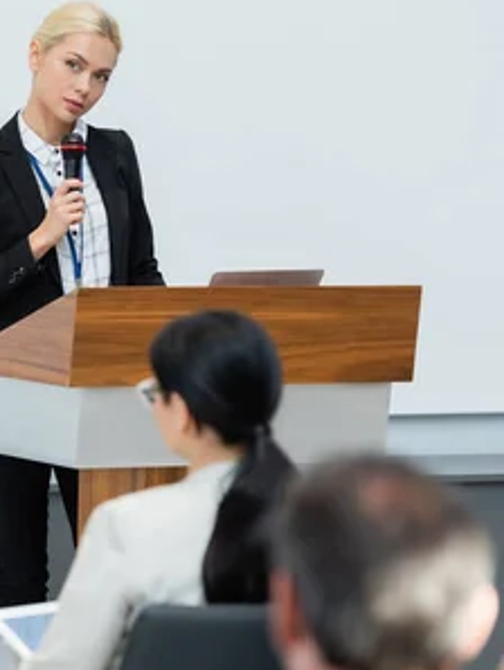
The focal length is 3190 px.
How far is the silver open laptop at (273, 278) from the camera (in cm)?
608.2
